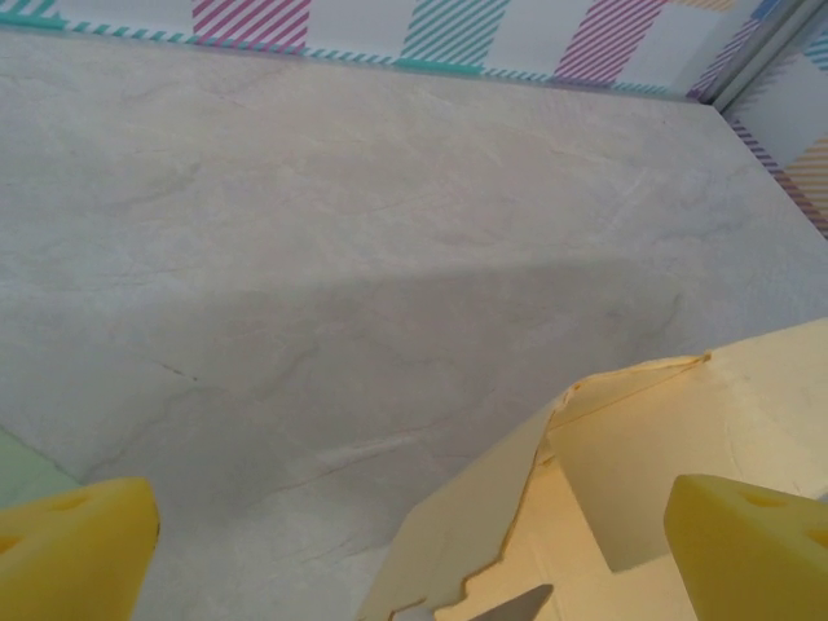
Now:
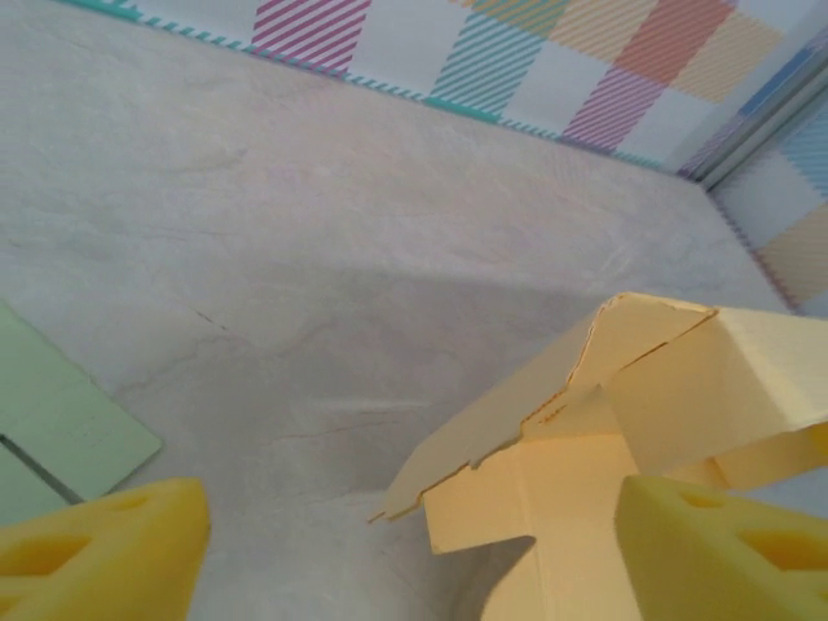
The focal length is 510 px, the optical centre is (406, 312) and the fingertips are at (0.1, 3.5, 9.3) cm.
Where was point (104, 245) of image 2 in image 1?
[53, 306]
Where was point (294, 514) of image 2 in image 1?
[292, 575]
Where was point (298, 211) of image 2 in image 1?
[263, 225]
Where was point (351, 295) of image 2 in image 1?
[331, 314]
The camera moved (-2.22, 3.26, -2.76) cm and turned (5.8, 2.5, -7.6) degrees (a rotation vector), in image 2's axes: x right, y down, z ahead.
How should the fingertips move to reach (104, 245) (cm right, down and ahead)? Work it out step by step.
In image 1: (53, 306)
Lens distortion: small
Without the rotation = (53, 306) rotated by (-5.8, -2.5, 7.6) degrees = (20, 309)
Disparity in x = 20 - 104 = -84 px
Pixels from centre = 20 - 406 = -386 px
Depth = (focal length * move right - pixels from centre * move ahead) / disparity = (510 * (-2.22) - (-386) * (-2.76)) / (-84) = (-1132.2 - 1065.36) / (-84) = -2197.56 / (-84) = 26.2 cm
Right of the camera ~ -15.7 cm
Down from the camera ~ -3.5 cm
From the fingertips = (right, down, depth) - fingertips = (-15.7, -3.5, 26.2) - (0.1, 3.5, 9.3) = (-15.8, -7.0, 16.9) cm
Is that point where the fingertips would close? no
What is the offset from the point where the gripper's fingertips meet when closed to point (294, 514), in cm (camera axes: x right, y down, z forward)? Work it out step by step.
In image 1: (292, 575)
Lens distortion: small
Without the rotation = (292, 575) rotated by (-5.8, -2.5, 7.6) degrees = (221, 627)
Disparity in y = 627 - 514 = 113 px
Pixels from centre = 627 - 312 = 315 px
Depth = (focal length * move down - pixels from centre * move ahead) / disparity = (510 * 3.26 - 315 * (-2.76)) / 113 = (1662.6 - (-869.4)) / 113 = 2532 / 113 = 22.4 cm
Right of the camera = (x - centre x) * depth / focal length = (294 - 406) * 22.4 / 510 = -4.9 cm
Down from the camera = (y - centre y) * depth / focal length = (514 - 312) * 22.4 / 510 = 8.9 cm
From the fingertips = (right, down, depth) - fingertips = (-4.9, 8.9, 22.4) - (0.1, 3.5, 9.3) = (-5.0, 5.4, 13.1) cm
Is that point where the fingertips would close? no
